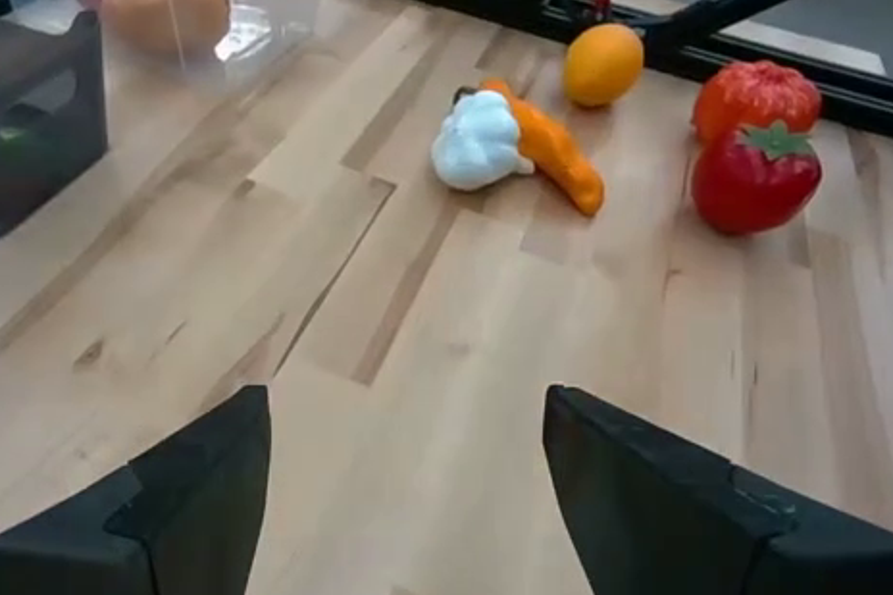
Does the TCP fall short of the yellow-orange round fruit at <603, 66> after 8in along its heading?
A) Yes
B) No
A
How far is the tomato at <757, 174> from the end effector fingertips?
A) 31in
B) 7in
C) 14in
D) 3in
C
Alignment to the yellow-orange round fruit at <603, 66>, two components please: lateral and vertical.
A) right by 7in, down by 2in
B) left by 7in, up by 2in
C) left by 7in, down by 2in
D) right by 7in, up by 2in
D
